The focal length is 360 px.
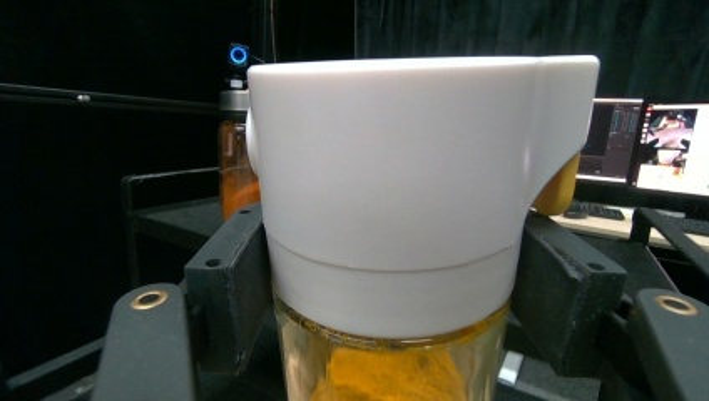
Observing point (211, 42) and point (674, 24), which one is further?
point (674, 24)

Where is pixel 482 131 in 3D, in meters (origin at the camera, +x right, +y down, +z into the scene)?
(0.021, -0.011, 0.060)

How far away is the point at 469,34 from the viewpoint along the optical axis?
98.12 inches

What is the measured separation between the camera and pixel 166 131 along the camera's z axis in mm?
1118

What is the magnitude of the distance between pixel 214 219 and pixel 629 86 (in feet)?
8.885

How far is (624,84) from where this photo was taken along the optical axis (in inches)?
86.67

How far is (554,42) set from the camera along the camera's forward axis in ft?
7.667

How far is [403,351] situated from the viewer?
0.238 feet

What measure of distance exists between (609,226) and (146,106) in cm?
151.9

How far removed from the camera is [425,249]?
6.6cm

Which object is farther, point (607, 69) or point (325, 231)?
point (607, 69)

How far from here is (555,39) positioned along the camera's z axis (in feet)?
7.631

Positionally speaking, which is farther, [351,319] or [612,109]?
[612,109]

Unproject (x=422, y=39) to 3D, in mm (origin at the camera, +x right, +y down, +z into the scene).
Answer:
(470, -1107, 2491)

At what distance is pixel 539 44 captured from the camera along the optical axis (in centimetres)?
237.8

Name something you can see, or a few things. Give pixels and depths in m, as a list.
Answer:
- white-lidded jar (410, 209): 0.063 m
- monitor (669, 151): 1.432 m

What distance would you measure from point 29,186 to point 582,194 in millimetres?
1943

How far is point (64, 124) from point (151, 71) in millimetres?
275
